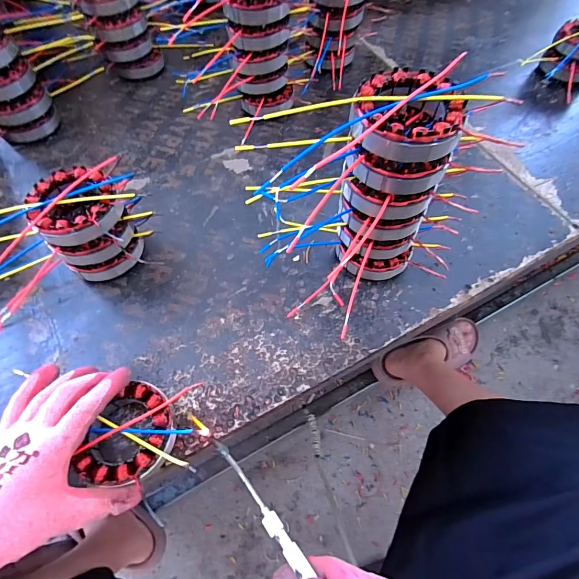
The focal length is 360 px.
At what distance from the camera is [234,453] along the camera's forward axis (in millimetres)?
701

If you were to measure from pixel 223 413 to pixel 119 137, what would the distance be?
447 millimetres

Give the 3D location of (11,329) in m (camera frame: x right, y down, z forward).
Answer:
(-0.299, 0.043, 0.383)

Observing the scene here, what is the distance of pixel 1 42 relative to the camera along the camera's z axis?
0.440 metres

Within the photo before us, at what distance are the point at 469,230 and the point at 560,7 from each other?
66.7 centimetres

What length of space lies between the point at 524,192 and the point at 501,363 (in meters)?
0.595

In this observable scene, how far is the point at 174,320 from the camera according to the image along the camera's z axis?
0.395m

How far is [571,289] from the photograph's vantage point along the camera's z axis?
39.89 inches

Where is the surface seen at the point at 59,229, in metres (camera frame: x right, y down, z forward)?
(-0.213, -0.056, 0.331)

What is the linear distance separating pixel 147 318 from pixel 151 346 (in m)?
0.034

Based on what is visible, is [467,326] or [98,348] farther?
[467,326]

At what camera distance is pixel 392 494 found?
2.619 feet

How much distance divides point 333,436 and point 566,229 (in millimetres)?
623

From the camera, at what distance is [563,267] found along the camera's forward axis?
2.947 ft

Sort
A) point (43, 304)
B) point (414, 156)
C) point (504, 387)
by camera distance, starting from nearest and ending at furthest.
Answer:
point (414, 156), point (43, 304), point (504, 387)

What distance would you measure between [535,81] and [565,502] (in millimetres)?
652

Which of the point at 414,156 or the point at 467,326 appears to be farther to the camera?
the point at 467,326

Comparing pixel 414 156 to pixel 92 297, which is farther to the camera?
pixel 92 297

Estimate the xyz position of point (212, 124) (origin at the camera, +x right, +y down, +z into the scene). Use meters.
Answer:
(-0.120, -0.257, 0.556)

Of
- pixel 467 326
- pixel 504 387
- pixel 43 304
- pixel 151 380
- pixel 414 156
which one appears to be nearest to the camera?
pixel 414 156

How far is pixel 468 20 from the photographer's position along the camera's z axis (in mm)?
720

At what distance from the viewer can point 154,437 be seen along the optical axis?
0.308 m

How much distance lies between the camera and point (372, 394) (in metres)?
0.888
